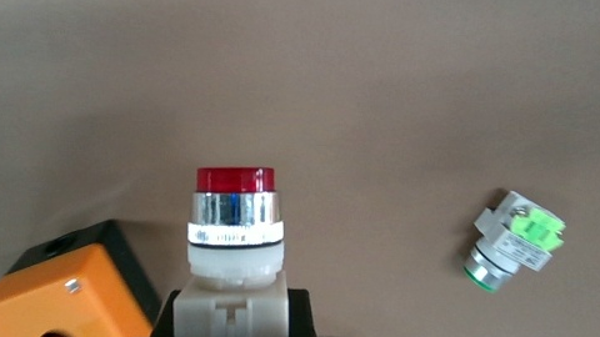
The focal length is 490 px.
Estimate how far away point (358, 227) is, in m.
0.32
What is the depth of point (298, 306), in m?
0.15
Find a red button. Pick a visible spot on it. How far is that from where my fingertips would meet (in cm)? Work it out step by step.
Where the fingertips would meet: pixel (239, 318), depth ≈ 16.4 cm
Red button: pixel (223, 180), depth ≈ 14.1 cm
Ahead = object depth - fingertip depth = 14.1 - 16.4 = -2.3 cm
Right of the fingertips ≈ -0.3 cm
Down from the fingertips ≈ -4.9 cm
Total distance = sqrt(ahead^2 + right^2 + down^2) = sqrt((-2.3)^2 + (-0.3)^2 + (-4.9)^2) = 5.4 cm
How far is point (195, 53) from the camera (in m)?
0.28
